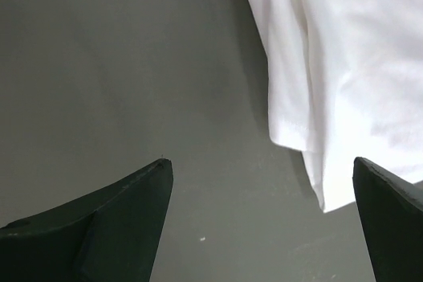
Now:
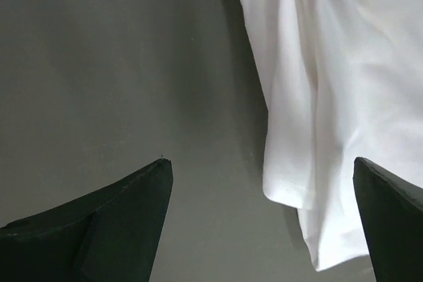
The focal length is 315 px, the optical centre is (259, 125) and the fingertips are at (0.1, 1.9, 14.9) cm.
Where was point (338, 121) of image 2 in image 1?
[329, 64]
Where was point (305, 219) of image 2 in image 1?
[310, 163]
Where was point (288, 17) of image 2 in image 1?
out of view
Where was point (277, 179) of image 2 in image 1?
[280, 121]
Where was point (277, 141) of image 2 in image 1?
[277, 86]
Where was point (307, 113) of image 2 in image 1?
[301, 58]
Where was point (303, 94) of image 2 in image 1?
[294, 40]
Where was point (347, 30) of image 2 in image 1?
out of view
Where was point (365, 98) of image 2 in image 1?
[353, 44]
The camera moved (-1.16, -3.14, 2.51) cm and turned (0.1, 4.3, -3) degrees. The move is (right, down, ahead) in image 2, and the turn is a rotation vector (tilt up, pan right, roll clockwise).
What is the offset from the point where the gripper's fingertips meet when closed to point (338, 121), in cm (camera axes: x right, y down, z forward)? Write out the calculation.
Match in image 1: (329, 64)
Lens distortion: small
Without the rotation = (329, 64) rotated by (-0.1, -4.3, 3) degrees = (308, 69)
Parallax in y = 69 - 121 = -52 px
Pixels from centre = 69 - 125 = -56 px
Depth = (focal length * move down - pixels from centre * move ahead) / parallax = (315 * (-3.14) - (-56) * 2.51) / (-52) = (-989.1 - (-140.56)) / (-52) = -848.54 / (-52) = 16.3 cm
Right of the camera = (x - centre x) * depth / focal length = (338 - 259) * 16.3 / 315 = 4.1 cm
Down from the camera = (y - centre y) * depth / focal length = (121 - 125) * 16.3 / 315 = -0.2 cm
From the fingertips = (right, down, depth) - fingertips = (4.1, -0.2, 16.3) - (0.1, 1.9, 14.9) = (4.0, -2.1, 1.4) cm
Between the fingers? no
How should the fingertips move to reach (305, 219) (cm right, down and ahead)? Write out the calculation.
Match in image 1: (310, 163)
Lens distortion: small
Without the rotation = (310, 163) rotated by (-0.1, -4.3, 3) degrees = (284, 165)
Parallax in y = 165 - 219 = -54 px
Pixels from centre = 165 - 125 = 40 px
Depth = (focal length * move down - pixels from centre * move ahead) / parallax = (315 * (-3.14) - 40 * 2.51) / (-54) = (-989.1 - 100.4) / (-54) = -1089.5 / (-54) = 20.2 cm
Right of the camera = (x - centre x) * depth / focal length = (305 - 259) * 20.2 / 315 = 2.9 cm
Down from the camera = (y - centre y) * depth / focal length = (219 - 125) * 20.2 / 315 = 6.0 cm
From the fingertips = (right, down, depth) - fingertips = (2.9, 6.0, 20.2) - (0.1, 1.9, 14.9) = (2.8, 4.1, 5.3) cm
Between the fingers? no
